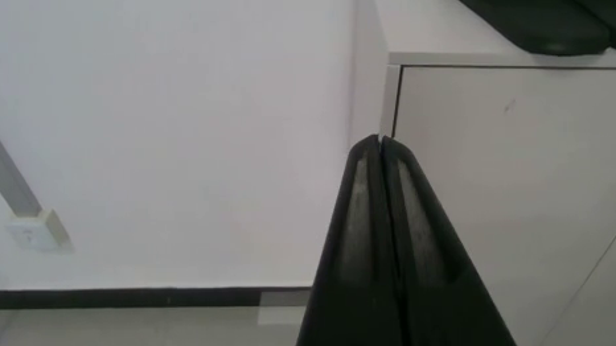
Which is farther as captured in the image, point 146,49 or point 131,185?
point 131,185

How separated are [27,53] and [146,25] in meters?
0.154

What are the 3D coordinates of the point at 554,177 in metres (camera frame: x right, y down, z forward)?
(0.195, 0.004, 0.324)

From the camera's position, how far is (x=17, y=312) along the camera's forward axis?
87.2 centimetres

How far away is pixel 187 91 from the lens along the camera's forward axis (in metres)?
0.573

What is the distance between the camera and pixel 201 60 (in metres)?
0.545

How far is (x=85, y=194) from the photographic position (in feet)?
2.260

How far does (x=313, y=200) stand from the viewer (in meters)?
0.688

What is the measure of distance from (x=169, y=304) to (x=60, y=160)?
0.357m

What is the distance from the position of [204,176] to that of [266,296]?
12.34 inches

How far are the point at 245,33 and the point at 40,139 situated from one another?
1.094ft

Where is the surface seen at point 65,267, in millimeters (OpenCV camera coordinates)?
(-431, 168, 802)

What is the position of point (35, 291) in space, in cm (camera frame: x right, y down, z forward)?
(-50.6, 22.0, 84.1)

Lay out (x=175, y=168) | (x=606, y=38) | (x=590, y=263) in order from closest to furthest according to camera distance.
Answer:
(x=606, y=38), (x=590, y=263), (x=175, y=168)

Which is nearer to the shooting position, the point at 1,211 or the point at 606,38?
the point at 606,38

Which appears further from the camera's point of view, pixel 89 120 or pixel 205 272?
pixel 205 272

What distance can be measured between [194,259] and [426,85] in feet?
2.050

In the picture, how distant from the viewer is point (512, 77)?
266 mm

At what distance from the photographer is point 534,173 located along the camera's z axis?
1.053 ft

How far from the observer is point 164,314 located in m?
0.861

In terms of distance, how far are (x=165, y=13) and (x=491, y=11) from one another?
378mm

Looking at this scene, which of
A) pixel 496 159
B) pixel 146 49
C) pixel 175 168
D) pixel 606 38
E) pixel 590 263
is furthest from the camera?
pixel 175 168

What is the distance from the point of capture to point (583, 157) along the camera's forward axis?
31.2 centimetres
